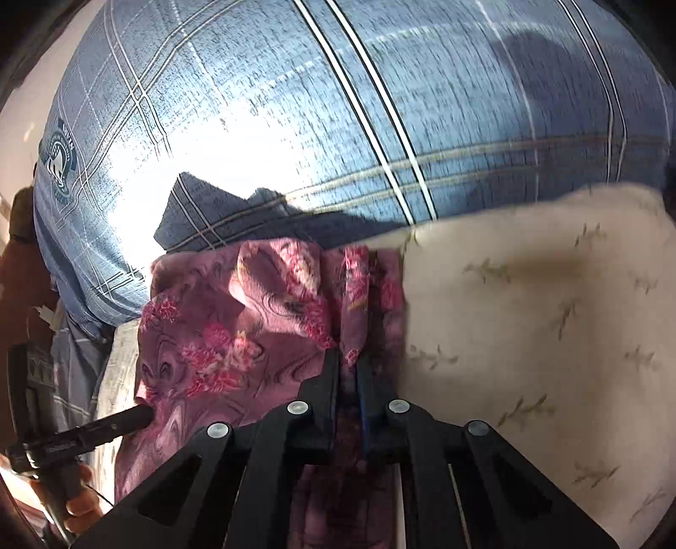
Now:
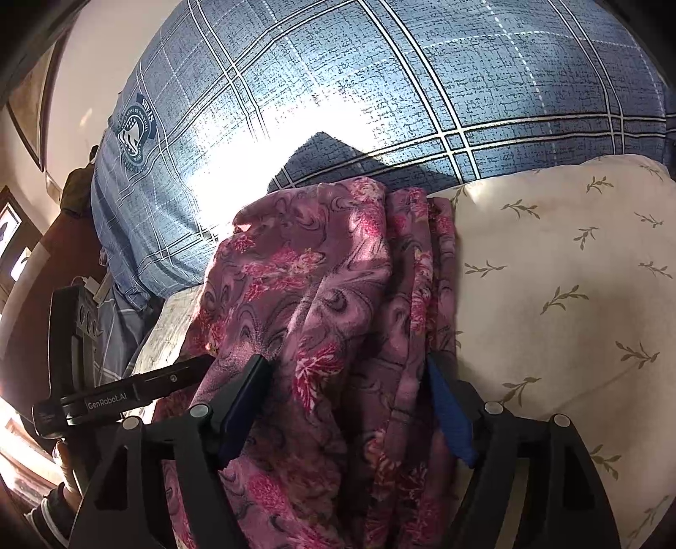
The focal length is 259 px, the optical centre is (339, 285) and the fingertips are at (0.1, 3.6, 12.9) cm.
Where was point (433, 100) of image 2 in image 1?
[376, 119]
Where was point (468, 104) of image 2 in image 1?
[427, 124]
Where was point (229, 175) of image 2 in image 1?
[146, 215]
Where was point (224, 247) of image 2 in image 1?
[151, 314]
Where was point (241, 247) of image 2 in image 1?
[168, 316]
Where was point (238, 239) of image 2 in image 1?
[162, 306]
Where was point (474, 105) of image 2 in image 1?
[435, 126]
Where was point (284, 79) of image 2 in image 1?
[190, 98]
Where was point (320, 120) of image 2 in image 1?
[230, 151]
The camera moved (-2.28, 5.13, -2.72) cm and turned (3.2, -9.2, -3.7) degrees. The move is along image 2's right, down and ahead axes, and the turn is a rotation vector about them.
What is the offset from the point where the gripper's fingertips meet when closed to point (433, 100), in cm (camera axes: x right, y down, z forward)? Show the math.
In image 1: (376, 119)
Lens distortion: too large to triangulate
Depth by eye ≈ 13.1 cm
Right of the camera ≈ 6.3 cm
Down from the camera ≈ -12.3 cm
From the fingertips = (right, down, depth) - fingertips = (6.3, -12.3, 13.1) - (0.1, 3.6, 12.9) = (6.2, -15.9, 0.2) cm
Would closing now pinch that exact spot? no
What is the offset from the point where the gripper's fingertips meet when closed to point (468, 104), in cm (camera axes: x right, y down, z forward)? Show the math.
In image 1: (427, 124)
Lens distortion: too large to triangulate
Depth by eye ≈ 12.4 cm
Right of the camera ≈ 8.6 cm
Down from the camera ≈ -11.9 cm
From the fingertips = (right, down, depth) - fingertips = (8.6, -11.9, 12.4) - (0.1, 3.6, 12.9) = (8.5, -15.5, -0.5) cm
Would closing now pinch that exact spot? no
